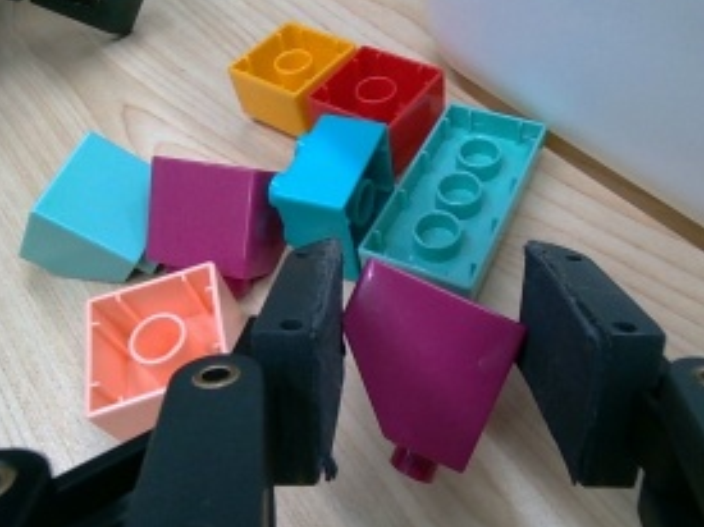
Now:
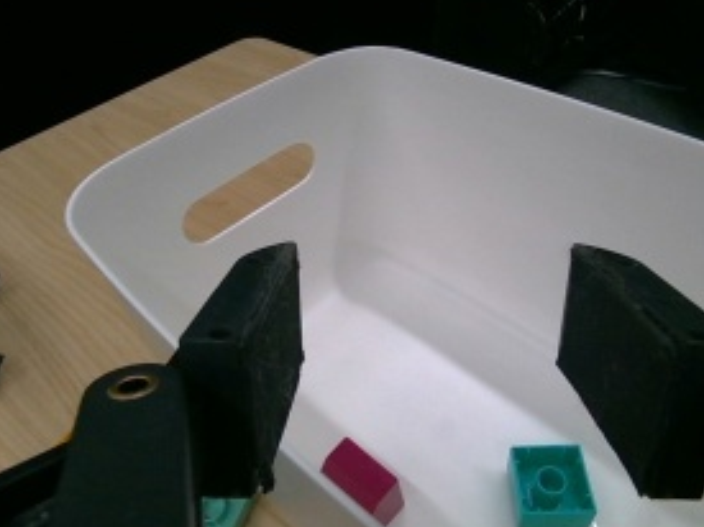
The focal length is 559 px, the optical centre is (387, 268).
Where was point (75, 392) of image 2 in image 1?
[241, 43]
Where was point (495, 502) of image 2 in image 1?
out of view
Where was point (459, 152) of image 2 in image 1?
out of view
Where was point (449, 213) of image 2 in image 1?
out of view
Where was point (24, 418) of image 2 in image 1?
[175, 67]
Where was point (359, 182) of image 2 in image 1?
out of view
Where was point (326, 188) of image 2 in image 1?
out of view
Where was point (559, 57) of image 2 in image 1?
out of view
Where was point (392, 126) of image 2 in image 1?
out of view
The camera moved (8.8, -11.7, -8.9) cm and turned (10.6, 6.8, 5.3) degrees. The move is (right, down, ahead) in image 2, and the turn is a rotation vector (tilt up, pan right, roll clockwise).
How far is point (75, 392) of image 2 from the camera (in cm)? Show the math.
In image 1: (241, 43)
Lens distortion: small
With the camera's turn undone = (241, 43) rotated by (-10.6, -6.8, -5.3) degrees = (162, 167)
Parallax in y = 167 - 392 = -225 px
Pixels from centre = 167 - 268 = -101 px
Depth = (focal length * move down - pixels from centre * move ahead) / parallax = (559 * (-11.7) - (-101) * (-8.9)) / (-225) = (-6540.3 - 898.9) / (-225) = -7439.2 / (-225) = 33.1 cm
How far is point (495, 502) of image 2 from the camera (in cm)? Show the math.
In image 1: out of view, so can't triangulate
Depth: about 26.2 cm
